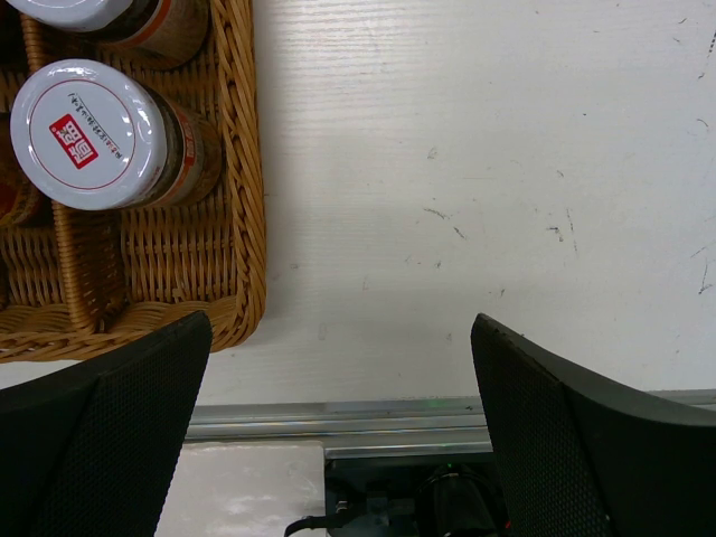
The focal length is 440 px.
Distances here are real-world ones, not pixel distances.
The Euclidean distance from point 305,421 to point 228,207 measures 6.7 inches.
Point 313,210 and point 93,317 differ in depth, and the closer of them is point 93,317.
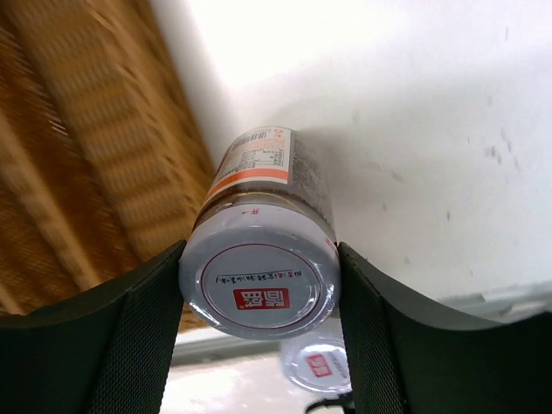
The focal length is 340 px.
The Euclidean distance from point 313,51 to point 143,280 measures 7.5 inches.
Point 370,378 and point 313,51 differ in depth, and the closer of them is point 370,378.
